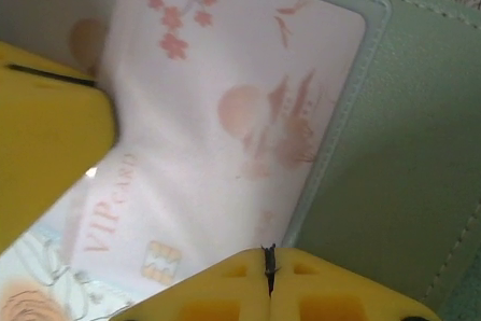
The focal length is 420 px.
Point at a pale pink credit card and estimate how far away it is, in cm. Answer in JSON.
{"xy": [230, 99], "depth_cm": 9.8}
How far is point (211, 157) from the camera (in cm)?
10.2
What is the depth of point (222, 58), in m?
0.097
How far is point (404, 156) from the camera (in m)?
0.089
